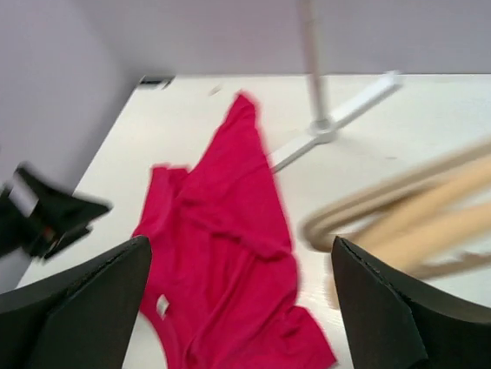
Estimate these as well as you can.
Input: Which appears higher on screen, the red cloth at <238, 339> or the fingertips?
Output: The fingertips are higher in the 2D image.
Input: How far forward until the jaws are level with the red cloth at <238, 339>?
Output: 89 mm along the approach axis.
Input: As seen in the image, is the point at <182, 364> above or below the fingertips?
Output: The point at <182, 364> appears below the fingertips in the image.
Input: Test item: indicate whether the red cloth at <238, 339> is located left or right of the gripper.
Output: That's left.
